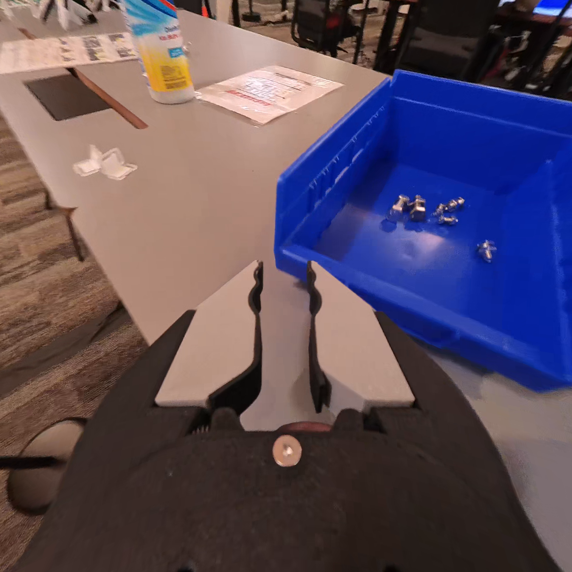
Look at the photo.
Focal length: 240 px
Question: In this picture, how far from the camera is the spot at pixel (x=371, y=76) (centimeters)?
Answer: From the lens, the spot at pixel (x=371, y=76) is about 59.5 cm away.

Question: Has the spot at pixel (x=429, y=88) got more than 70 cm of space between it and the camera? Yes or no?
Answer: No

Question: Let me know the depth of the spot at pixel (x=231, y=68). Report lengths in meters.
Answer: The estimated depth of the spot at pixel (x=231, y=68) from the camera is 0.609 m.

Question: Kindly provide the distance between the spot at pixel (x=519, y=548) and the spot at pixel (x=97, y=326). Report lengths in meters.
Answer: The spot at pixel (x=97, y=326) lies at a distance from the spot at pixel (x=519, y=548) of about 1.301 m.

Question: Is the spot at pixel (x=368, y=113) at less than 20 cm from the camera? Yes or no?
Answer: No

